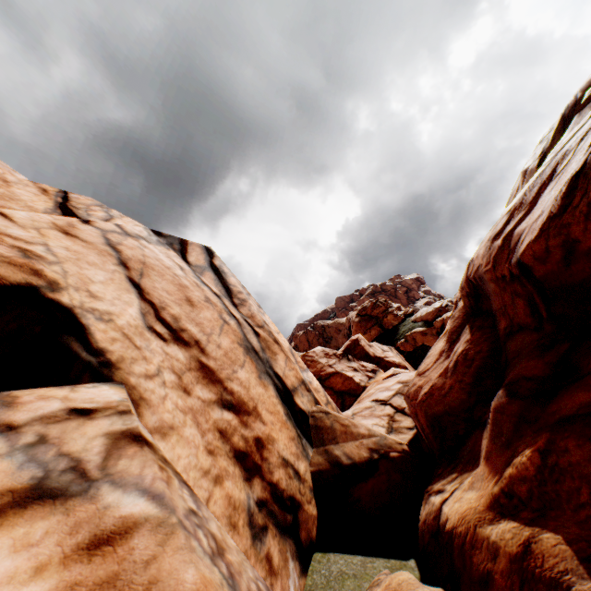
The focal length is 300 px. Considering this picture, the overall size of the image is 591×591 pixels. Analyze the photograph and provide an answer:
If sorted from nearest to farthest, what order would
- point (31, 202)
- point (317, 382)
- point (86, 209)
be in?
point (31, 202), point (86, 209), point (317, 382)

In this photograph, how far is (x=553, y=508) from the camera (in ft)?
14.1

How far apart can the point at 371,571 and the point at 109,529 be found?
24.9 ft

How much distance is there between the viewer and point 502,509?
16.2 ft

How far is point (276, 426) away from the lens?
9414 mm

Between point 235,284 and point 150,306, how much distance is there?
5735 millimetres

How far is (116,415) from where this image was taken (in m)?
3.98

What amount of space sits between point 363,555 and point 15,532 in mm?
8418

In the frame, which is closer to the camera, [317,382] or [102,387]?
[102,387]

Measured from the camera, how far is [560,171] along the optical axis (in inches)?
223

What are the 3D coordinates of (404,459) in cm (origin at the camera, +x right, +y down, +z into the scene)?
(362, 542, 977)

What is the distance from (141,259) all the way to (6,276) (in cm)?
405

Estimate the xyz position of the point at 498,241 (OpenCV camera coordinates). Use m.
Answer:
(4.97, -1.32, 7.24)

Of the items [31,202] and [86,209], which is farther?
[86,209]

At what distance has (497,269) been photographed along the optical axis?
23.2ft

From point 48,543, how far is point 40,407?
6.76 feet

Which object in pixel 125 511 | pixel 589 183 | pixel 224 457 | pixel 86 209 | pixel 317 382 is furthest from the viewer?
pixel 317 382

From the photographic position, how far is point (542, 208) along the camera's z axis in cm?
556

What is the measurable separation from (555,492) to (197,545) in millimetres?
5038

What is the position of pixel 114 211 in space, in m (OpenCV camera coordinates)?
(-6.78, -3.12, 11.05)

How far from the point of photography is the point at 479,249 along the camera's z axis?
27.9ft

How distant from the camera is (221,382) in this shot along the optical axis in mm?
8438

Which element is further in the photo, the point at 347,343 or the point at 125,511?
the point at 347,343
